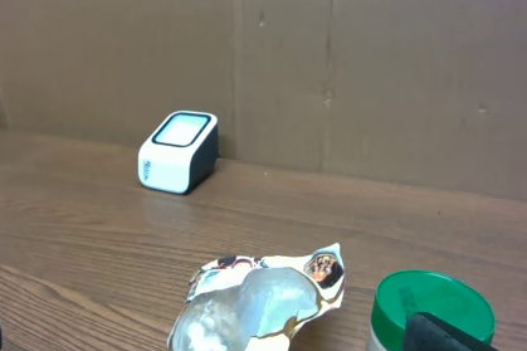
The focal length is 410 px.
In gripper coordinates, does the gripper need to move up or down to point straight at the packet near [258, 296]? Down.
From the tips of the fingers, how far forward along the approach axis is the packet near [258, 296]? 0.163 m forward.
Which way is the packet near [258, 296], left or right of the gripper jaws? Right.
